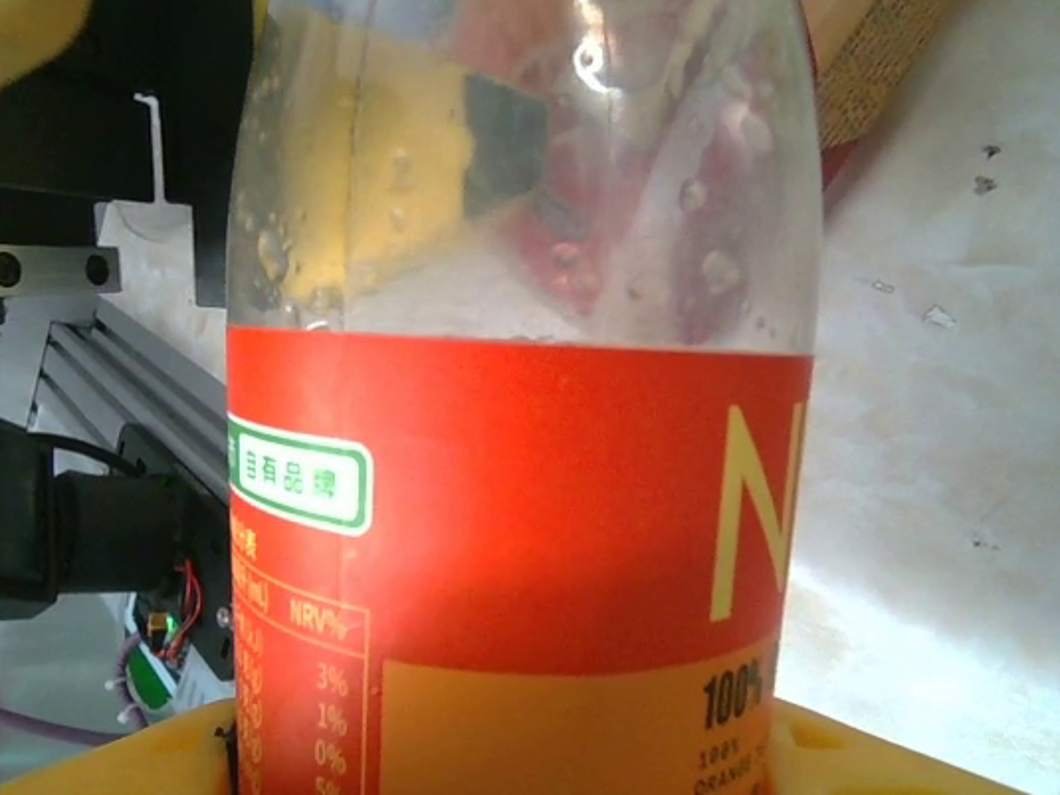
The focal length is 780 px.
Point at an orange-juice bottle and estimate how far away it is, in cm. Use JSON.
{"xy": [510, 562], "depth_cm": 5.7}
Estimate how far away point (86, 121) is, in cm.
13.7
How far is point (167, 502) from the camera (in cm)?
41.5
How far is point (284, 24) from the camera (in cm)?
6.5
